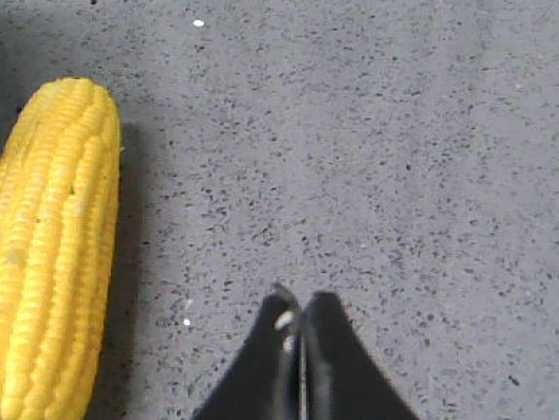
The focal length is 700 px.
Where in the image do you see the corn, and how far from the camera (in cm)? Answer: (29, 268), 23.1 centimeters
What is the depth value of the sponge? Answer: Not in view
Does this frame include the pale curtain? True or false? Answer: False
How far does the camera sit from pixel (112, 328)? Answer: 26.9 centimeters
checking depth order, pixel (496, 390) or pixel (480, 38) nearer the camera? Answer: Pixel (496, 390)
